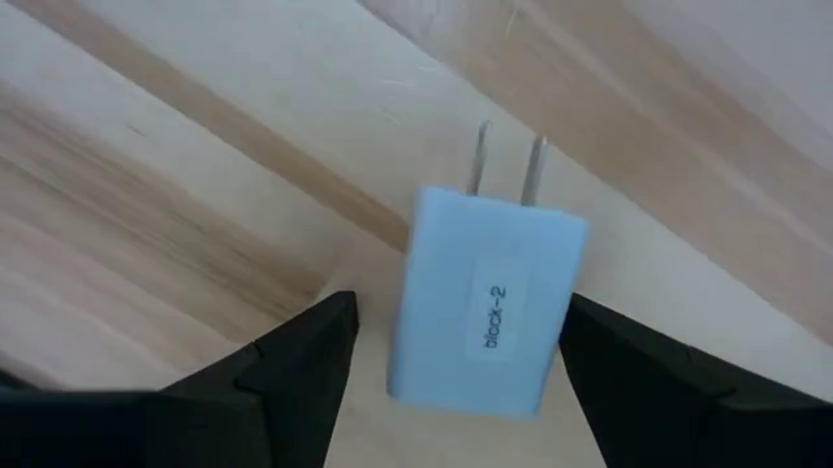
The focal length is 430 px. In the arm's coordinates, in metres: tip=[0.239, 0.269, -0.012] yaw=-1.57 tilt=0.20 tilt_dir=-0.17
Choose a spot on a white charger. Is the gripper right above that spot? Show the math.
White charger: at (496, 248)
Spot straight below the gripper: (459, 309)
Gap right in the picture ≈ 0.004 m
Gap up in the picture ≈ 0.021 m
Picture right, in the arm's axes = (cos(yaw), sin(yaw)) = (cos(-1.57), sin(-1.57)) = (0.001, -1.000)
Picture up, in the arm's axes = (-sin(yaw), cos(yaw)) = (1.000, 0.001)
Move = gap right × picture right + gap up × picture up = 0.004 × (0.001, -1.000) + 0.021 × (1.000, 0.001) = (0.021, -0.004) m
New position = tip + move = (0.239, 0.269) + (0.021, -0.004) = (0.260, 0.265) m
Distance to move = √(0.021² + (-0.004)²) = 0.021 m
Lined up (within 0.02 m)? 0.021 ≥ 0.02, so no
